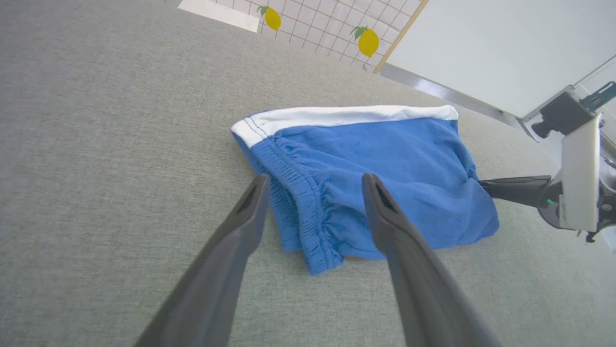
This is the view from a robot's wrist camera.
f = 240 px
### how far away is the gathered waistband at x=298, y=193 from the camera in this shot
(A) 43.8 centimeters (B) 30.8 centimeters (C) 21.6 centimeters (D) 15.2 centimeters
D

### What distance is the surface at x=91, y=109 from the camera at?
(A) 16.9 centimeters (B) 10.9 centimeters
A

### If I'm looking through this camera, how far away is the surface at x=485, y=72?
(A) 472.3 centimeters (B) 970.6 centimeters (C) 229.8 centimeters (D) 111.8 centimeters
D

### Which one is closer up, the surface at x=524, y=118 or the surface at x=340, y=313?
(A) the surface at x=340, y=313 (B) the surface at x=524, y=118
A

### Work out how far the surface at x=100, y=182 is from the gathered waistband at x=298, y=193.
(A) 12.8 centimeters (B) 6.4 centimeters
A

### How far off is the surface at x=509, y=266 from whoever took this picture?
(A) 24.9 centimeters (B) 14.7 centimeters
A

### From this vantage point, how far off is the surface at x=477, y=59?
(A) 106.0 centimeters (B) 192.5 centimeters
A

